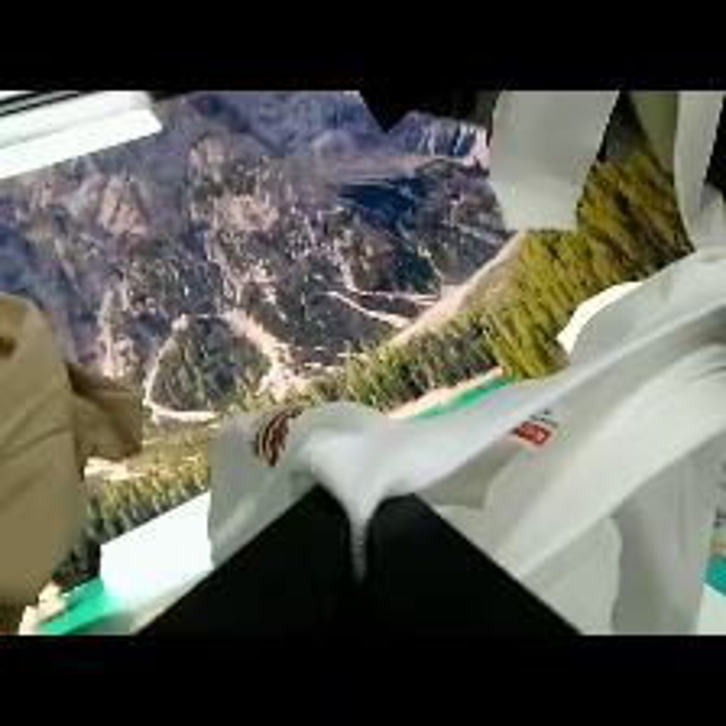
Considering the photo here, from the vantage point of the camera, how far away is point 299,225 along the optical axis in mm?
866

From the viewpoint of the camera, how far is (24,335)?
23.60 inches

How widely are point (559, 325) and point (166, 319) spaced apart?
409 millimetres

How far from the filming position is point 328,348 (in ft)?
2.56

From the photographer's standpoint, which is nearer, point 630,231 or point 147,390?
point 147,390

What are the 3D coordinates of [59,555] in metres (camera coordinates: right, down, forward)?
(-0.204, 0.133, 0.569)

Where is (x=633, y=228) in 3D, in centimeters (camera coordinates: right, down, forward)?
(34.5, -17.2, 91.3)

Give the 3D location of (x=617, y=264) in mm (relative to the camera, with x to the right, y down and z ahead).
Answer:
(316, -126, 884)

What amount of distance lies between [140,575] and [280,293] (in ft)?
1.04

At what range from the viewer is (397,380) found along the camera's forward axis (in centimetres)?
76.9

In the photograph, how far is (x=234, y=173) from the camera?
2.944ft

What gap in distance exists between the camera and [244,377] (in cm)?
74.9

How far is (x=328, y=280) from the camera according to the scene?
32.60 inches

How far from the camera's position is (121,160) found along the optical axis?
2.899ft

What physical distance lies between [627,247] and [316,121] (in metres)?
0.40

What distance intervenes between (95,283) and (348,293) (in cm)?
25.8

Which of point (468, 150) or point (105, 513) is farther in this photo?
point (468, 150)

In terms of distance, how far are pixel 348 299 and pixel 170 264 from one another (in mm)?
190

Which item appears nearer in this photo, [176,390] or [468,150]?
[176,390]

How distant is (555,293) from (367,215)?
227 mm

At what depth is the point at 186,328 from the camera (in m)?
0.77
